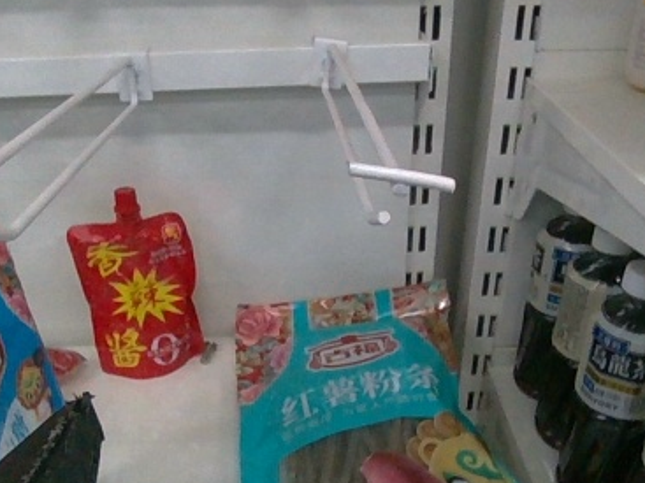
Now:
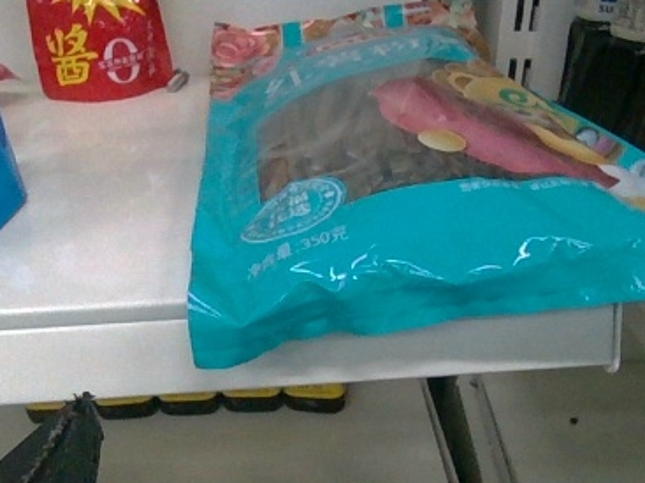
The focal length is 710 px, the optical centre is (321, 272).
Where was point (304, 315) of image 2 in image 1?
out of view
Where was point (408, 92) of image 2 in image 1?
[389, 478]
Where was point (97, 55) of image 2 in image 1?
[146, 347]
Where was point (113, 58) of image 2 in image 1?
[158, 349]
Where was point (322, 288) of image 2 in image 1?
out of view
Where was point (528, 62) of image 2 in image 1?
[493, 317]
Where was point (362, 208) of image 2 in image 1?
out of view
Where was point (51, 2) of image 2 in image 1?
[111, 314]
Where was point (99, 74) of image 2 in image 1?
[147, 360]
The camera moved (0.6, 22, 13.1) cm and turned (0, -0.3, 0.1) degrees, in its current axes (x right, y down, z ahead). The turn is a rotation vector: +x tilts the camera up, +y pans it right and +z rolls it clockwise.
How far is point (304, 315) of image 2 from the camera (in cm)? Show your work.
In image 1: out of view, so can't triangulate
Depth by eye ≈ 24.2 cm
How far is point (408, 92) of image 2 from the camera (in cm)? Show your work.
In image 1: (389, 478)
Lens distortion: small
Corrected for the turn = (389, 478) rotated by (0, 0.3, -0.1) degrees = (393, 478)
Shift in y = 478 - 92 = 386 px
Pixels from centre = 478 - 272 = 206 px
Depth = (focal length · move down - pixels from centre · move ahead) / shift = (710 · 22 - 206 · 13.1) / 386 = (15620 - 2698.6) / 386 = 12921.4 / 386 = 33.5 cm
